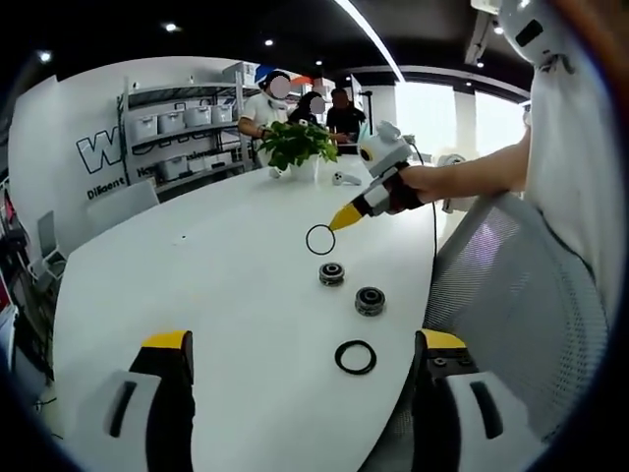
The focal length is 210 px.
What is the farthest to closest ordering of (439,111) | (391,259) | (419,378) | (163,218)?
(439,111) → (163,218) → (391,259) → (419,378)

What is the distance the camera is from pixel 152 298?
0.29 meters

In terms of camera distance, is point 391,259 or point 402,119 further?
point 402,119

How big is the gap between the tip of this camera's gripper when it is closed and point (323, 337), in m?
0.14

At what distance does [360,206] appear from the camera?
0.28m

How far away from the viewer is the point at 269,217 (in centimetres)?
58.3

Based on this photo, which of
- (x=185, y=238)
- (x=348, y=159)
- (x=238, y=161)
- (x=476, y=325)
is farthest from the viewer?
(x=238, y=161)

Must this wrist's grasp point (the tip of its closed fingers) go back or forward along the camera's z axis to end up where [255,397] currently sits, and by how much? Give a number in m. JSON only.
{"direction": "forward", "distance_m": 0.049}

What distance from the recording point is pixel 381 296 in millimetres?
266

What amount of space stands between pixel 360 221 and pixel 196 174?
6.963ft

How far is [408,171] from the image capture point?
0.899 ft

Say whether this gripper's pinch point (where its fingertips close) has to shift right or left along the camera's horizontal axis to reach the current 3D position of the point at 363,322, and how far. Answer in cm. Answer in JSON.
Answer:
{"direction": "right", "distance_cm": 6.6}

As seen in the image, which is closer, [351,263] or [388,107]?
[351,263]

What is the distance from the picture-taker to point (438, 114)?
12.567ft

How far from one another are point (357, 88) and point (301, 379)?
95.99 inches

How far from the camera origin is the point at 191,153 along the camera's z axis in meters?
2.34

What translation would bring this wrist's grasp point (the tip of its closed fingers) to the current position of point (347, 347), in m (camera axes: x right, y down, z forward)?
(0.041, 0.069, 0.104)

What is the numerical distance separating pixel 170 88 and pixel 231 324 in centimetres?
240.6

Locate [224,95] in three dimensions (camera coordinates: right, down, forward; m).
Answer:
(-1.266, -2.134, 2.331)

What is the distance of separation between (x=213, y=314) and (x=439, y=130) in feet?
19.20

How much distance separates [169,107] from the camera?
5.899ft

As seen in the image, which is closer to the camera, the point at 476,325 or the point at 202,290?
the point at 476,325

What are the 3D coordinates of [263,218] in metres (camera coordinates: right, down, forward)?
(-0.132, -0.061, 0.579)

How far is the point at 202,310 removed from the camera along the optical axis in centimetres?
27.7

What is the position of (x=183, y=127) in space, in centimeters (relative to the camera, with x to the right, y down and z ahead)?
(-136.9, -121.7, 168.6)

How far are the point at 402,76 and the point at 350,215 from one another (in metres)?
5.66

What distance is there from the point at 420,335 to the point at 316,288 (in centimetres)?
22.7
